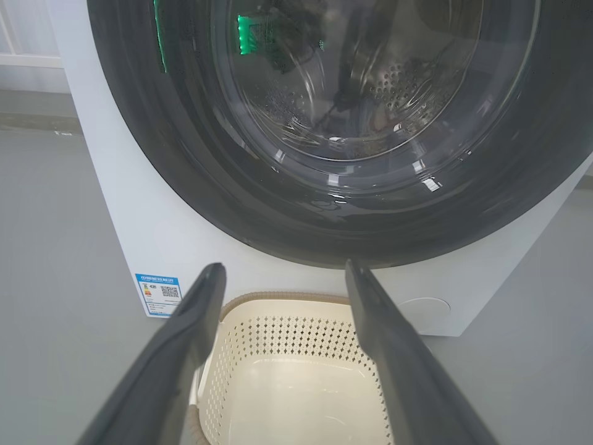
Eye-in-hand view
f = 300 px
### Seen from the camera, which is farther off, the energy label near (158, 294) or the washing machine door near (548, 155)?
the energy label

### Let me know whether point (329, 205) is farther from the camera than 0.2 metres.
yep

